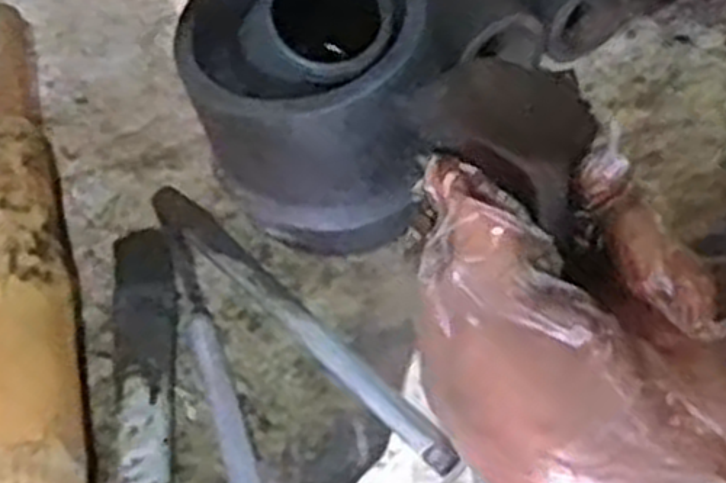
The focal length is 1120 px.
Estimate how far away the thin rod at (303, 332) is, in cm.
48.0
